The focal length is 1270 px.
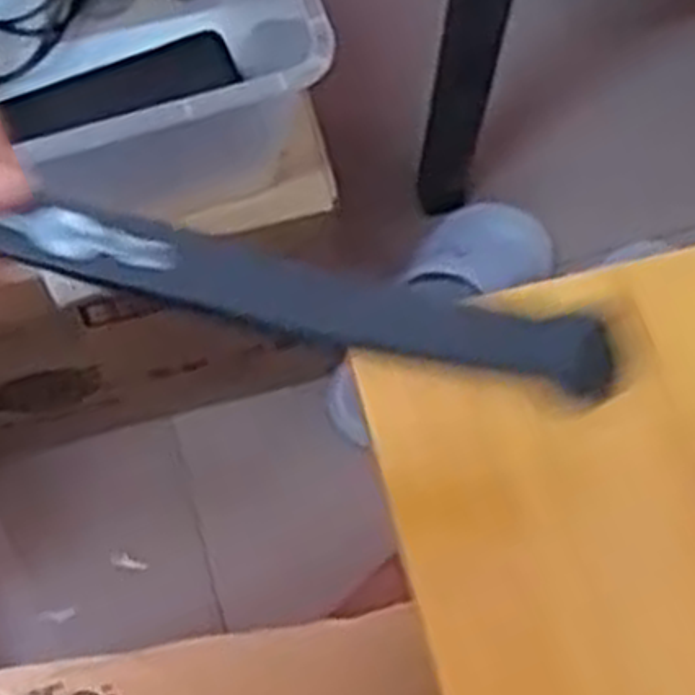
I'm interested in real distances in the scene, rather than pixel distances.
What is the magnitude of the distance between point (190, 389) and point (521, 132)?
375 millimetres

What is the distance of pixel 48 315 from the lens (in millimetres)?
743

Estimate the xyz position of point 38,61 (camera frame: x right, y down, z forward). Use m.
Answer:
(-0.177, -0.163, 0.735)

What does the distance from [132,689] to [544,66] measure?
74.9 cm

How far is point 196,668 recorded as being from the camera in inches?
20.46

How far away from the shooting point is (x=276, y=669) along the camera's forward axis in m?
0.511

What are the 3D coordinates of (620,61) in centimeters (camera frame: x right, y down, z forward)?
(23.8, -24.9, 111.0)

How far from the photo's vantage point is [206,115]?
577 mm

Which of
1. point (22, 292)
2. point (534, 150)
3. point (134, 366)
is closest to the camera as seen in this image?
point (22, 292)

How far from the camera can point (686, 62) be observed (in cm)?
110.7

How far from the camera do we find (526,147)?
108.2cm

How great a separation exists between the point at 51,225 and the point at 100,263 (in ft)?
0.050

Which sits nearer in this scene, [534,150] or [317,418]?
[317,418]

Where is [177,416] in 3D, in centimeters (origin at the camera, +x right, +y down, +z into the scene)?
(-13.0, 5.3, 96.8)

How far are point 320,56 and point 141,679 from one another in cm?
28.3

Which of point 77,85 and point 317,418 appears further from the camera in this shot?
point 317,418

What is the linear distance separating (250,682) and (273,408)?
47.2cm

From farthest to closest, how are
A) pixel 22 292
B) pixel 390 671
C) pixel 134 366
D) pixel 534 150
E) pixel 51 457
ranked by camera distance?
1. pixel 534 150
2. pixel 51 457
3. pixel 134 366
4. pixel 22 292
5. pixel 390 671

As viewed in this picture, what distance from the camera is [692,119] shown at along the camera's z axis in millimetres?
1102

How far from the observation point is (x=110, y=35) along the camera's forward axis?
0.749m

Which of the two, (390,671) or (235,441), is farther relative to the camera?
(235,441)

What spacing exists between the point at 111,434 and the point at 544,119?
0.452 metres

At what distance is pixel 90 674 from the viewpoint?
1.692 feet
